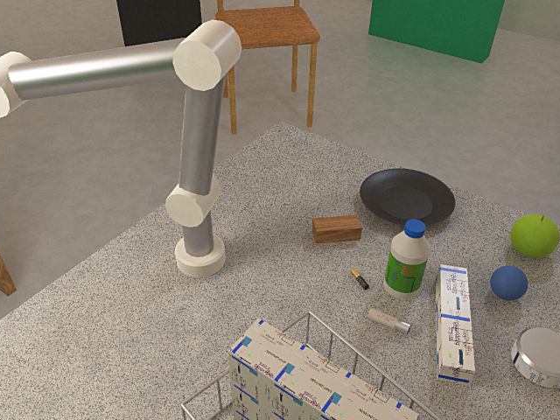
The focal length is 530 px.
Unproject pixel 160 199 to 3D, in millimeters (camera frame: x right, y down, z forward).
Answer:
(-498, -42, 2190)

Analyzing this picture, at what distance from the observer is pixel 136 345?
0.804 m

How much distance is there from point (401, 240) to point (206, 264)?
1.056ft

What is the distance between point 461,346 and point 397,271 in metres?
0.146

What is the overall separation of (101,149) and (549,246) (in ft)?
6.767

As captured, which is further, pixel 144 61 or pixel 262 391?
pixel 144 61

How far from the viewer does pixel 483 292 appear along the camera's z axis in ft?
2.940

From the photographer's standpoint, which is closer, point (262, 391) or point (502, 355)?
point (262, 391)

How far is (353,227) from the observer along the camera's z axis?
3.187 ft

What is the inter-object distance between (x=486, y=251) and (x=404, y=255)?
0.233 meters

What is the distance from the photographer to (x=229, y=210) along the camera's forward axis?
3.449 feet

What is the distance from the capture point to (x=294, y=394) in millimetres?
565

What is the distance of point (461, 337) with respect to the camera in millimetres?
780

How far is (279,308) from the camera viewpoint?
0.863 meters

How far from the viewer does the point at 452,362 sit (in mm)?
747

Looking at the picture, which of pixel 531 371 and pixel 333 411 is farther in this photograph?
pixel 531 371

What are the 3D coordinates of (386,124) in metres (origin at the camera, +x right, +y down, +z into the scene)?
(0.532, -0.428, 2.669)
